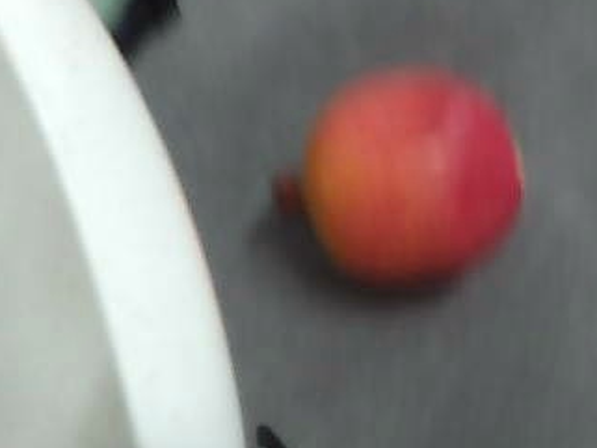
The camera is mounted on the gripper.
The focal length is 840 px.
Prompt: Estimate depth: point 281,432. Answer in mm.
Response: about 309mm

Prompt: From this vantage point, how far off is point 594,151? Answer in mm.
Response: about 379mm

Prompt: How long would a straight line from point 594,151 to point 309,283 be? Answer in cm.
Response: about 13.7cm

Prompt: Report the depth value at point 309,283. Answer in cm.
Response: about 34.7cm

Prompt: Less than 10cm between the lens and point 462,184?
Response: no

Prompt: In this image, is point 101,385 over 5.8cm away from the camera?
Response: yes

